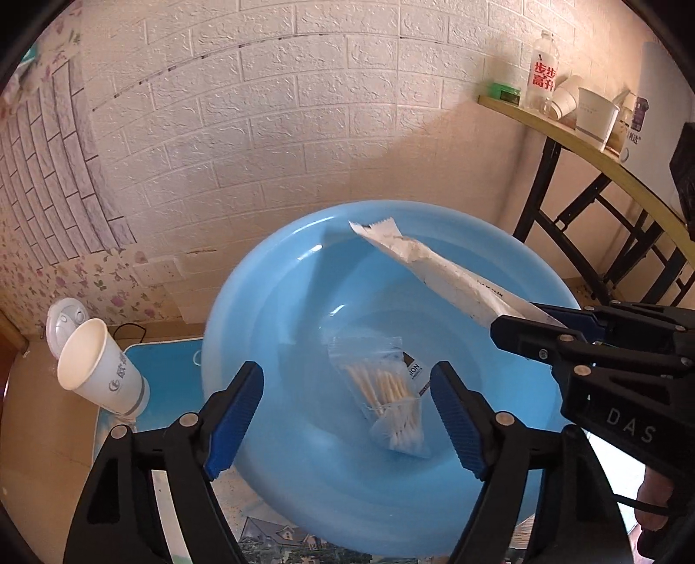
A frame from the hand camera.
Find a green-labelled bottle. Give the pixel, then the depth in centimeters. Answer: I don't see any green-labelled bottle in this image.
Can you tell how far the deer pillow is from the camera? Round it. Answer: I can't spot any deer pillow.
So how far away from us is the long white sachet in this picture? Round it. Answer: approximately 16 centimetres
